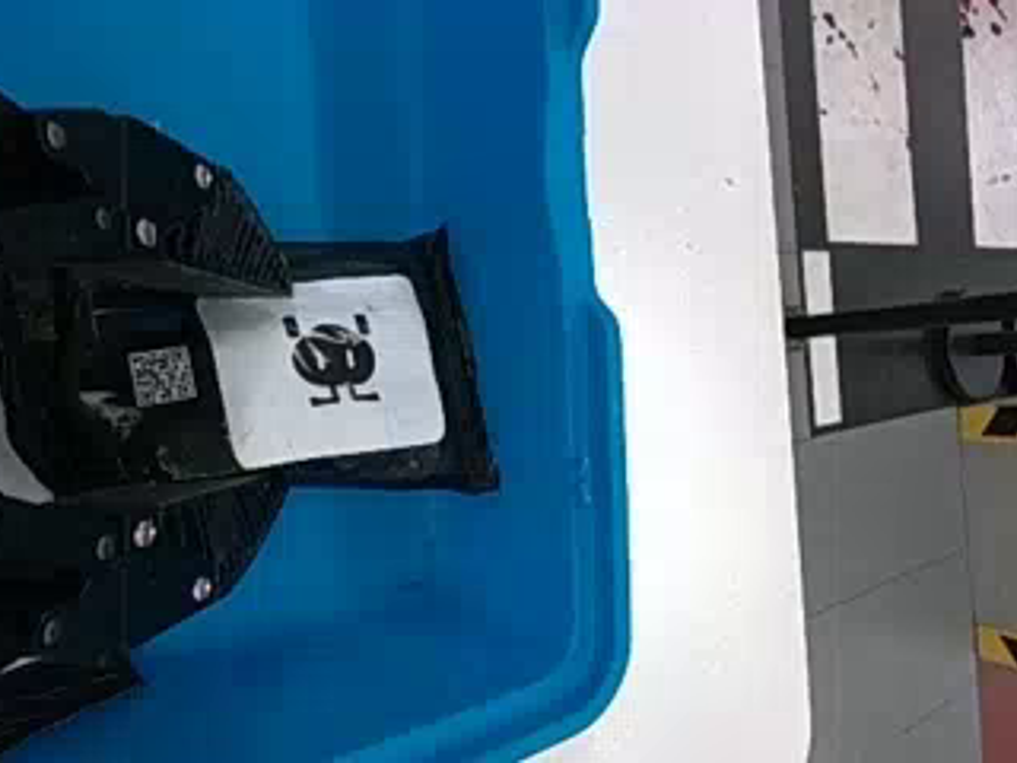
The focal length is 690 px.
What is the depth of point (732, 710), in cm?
32.9
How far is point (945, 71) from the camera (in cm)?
193.8
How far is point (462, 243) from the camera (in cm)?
23.2
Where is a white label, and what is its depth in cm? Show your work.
Location: (322, 357)
Edge pixels: (308, 285), (336, 452)
Size in pixels = sqrt((336 - 308)**2 + (452 - 285)**2) = 169 px
Actual size ~ 4.8 cm
Depth = focal length * actual size / size in pixels = 690 * 4.8 / 169 = 19.6 cm
